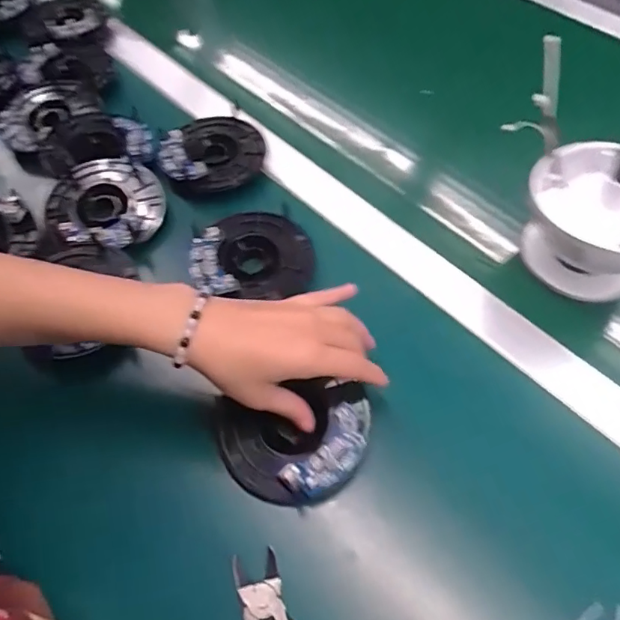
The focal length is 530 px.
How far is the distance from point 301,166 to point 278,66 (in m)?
0.595

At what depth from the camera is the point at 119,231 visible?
44.5cm

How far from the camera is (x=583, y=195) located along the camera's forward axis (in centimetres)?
40.0

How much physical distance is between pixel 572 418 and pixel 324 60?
2.813 feet

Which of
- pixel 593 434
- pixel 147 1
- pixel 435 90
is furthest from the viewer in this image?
pixel 435 90

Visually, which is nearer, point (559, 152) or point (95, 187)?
point (559, 152)

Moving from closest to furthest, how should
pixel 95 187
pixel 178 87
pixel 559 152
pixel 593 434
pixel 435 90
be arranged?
1. pixel 593 434
2. pixel 559 152
3. pixel 95 187
4. pixel 178 87
5. pixel 435 90

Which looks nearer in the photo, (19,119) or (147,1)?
(19,119)

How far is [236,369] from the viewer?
0.313 meters

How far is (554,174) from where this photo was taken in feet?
1.349

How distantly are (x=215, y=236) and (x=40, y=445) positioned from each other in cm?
20.3

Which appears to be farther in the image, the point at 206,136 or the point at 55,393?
the point at 206,136

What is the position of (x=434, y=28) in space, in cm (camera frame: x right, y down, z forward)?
(21.6, -49.0, 91.8)

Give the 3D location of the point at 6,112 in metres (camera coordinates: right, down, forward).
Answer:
(-0.296, -0.192, 0.515)

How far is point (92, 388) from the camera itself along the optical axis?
0.401 metres

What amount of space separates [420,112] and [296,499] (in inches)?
41.46

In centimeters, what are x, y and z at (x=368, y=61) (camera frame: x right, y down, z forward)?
(11.5, -49.3, 104.6)

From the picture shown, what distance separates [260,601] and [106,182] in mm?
371

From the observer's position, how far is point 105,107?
53.5cm

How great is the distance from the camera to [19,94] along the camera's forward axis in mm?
546

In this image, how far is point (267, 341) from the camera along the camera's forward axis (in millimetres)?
319

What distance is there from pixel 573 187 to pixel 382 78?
791 mm

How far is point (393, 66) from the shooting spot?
3.518 feet
